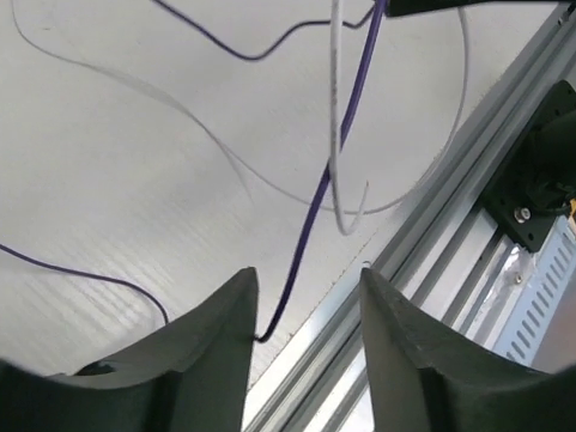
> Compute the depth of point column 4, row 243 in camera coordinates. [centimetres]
22.9
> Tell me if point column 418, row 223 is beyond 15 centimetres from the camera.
Yep
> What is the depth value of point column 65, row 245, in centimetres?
24.0
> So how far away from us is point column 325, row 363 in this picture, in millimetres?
284
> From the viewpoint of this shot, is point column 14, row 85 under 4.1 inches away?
Nope
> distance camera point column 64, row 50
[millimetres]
265
